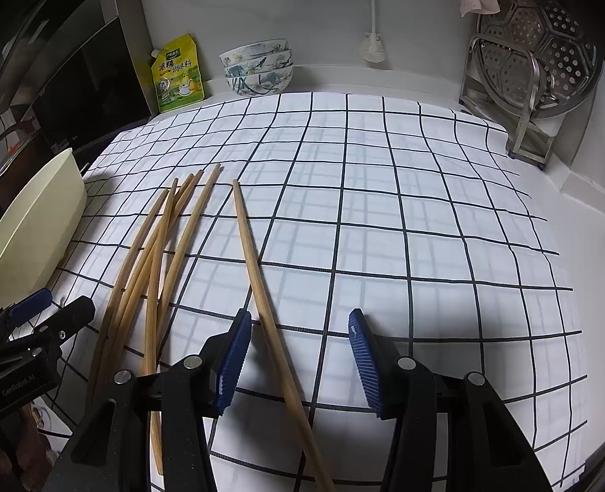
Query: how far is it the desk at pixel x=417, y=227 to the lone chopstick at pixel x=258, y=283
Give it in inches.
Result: 4.5
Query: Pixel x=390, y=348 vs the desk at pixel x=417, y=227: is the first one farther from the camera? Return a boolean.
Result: False
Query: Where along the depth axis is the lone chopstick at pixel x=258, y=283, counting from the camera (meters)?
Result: 0.140
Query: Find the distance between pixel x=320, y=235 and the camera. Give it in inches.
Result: 6.4
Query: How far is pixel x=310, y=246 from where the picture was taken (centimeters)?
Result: 15.7
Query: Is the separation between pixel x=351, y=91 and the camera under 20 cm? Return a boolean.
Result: False
